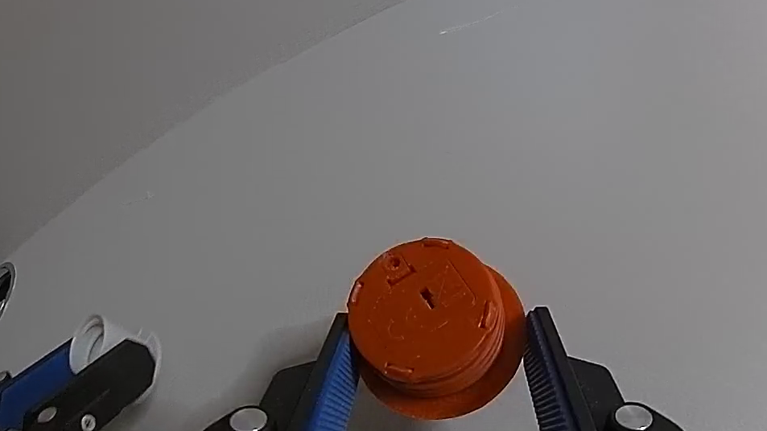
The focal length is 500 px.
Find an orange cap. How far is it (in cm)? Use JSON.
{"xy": [428, 325], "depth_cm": 10.5}
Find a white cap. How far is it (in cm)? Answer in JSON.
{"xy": [98, 333], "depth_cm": 14.3}
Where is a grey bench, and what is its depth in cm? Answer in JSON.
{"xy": [722, 184], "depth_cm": 18.3}
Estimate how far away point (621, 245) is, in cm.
17.6
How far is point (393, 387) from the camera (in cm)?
11.2
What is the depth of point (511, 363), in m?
0.11
